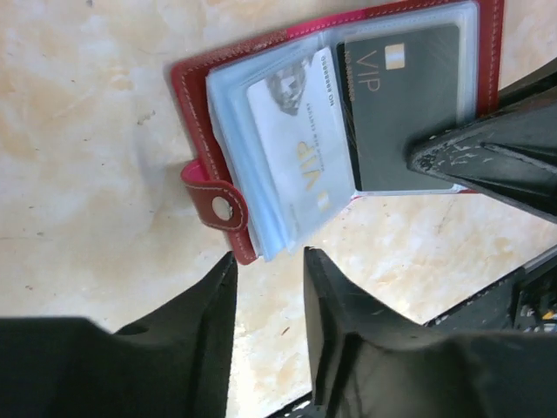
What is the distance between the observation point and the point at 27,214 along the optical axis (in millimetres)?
143

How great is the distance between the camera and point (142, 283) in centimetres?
17.6

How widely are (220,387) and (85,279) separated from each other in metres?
0.088

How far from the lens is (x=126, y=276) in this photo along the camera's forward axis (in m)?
0.171

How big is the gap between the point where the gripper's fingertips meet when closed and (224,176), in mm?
47

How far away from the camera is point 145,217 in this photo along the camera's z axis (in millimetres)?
168

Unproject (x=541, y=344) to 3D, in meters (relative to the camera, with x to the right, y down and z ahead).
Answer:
(0.023, 0.012, 0.033)

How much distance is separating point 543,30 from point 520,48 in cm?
3.4

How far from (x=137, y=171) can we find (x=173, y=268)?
5.1 centimetres

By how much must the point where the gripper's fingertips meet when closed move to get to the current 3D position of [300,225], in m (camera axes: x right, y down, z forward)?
(0.013, -0.011, 0.052)

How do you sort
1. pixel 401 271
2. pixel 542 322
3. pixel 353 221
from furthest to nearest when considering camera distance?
1. pixel 542 322
2. pixel 401 271
3. pixel 353 221

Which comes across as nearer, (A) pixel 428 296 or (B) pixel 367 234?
(B) pixel 367 234

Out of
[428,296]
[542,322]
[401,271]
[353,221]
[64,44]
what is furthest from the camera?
[542,322]

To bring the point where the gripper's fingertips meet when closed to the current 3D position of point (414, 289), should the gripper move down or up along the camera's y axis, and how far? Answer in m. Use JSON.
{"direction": "down", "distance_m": 0.046}

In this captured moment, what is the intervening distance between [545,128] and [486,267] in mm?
232

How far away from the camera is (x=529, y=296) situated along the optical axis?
414 mm

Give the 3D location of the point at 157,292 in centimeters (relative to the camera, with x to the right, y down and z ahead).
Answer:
(-5.9, 4.0, 18.1)

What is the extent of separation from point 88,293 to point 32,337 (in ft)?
0.483

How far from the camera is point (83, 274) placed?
0.525ft

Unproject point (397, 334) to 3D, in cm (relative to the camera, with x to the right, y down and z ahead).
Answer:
(2.3, 2.4, 7.2)

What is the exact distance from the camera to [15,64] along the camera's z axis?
0.420 ft

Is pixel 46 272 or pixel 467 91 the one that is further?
pixel 467 91

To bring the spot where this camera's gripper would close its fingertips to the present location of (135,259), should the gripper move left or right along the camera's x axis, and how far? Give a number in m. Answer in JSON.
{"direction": "left", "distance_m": 0.064}

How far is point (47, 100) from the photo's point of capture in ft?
0.447

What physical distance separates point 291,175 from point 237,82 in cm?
5.4

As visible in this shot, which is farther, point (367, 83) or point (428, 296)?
point (428, 296)

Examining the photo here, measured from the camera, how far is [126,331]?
75 mm
